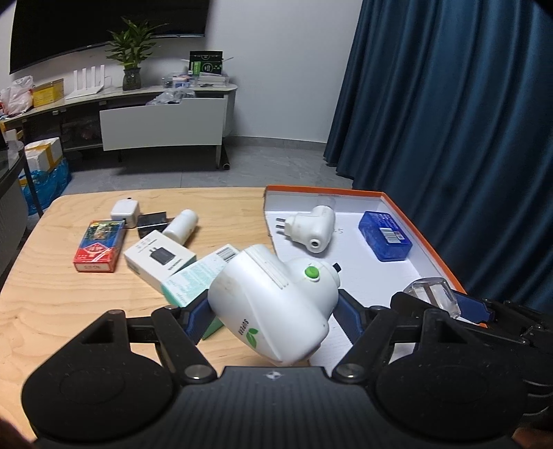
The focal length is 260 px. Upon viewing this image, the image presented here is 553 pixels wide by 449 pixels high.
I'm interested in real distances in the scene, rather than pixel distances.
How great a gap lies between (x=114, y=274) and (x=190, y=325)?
228 millimetres

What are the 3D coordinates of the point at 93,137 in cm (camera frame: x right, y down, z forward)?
(-96.1, -52.4, 103.8)

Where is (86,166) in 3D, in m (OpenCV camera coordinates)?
(-1.105, -0.413, 1.167)

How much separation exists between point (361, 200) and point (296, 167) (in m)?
1.12

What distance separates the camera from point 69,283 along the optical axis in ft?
0.79

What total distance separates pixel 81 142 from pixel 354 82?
1.55 metres

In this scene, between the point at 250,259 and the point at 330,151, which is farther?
the point at 330,151

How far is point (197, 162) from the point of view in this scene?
134.3 cm

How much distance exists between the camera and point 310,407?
0.05m

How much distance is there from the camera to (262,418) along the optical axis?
44 mm

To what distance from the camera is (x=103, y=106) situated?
0.91 m

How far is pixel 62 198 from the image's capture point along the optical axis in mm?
363

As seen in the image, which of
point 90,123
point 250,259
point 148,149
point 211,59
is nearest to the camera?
point 250,259

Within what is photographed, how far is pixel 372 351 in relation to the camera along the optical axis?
7.0cm

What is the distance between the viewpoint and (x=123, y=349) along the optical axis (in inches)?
2.45

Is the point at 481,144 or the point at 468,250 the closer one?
the point at 481,144

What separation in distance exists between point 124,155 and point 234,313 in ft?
5.18
